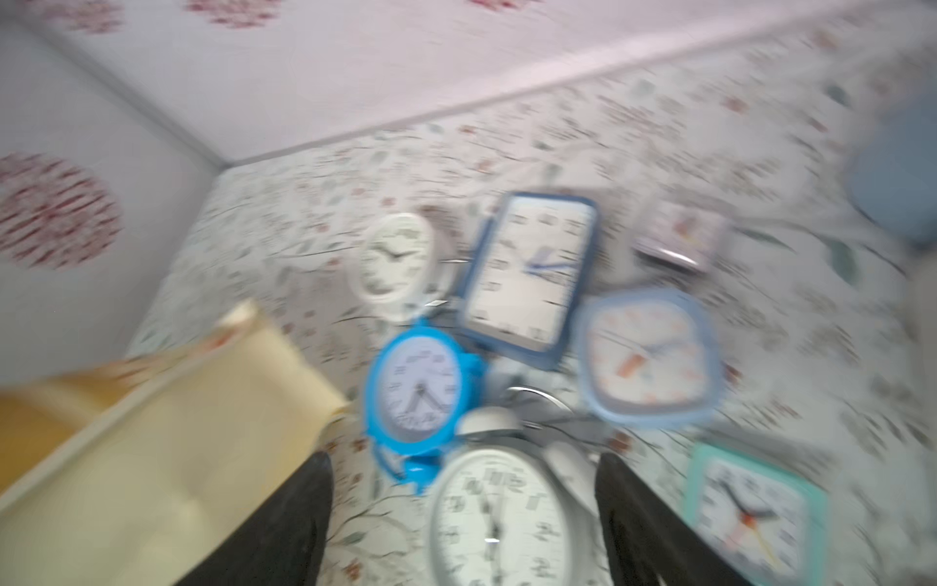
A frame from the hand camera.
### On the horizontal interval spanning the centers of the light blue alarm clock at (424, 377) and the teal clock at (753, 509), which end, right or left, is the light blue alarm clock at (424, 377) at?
left

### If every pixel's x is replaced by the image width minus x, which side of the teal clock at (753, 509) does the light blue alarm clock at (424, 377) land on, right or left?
right

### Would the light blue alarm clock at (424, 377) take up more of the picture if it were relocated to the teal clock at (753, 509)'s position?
yes

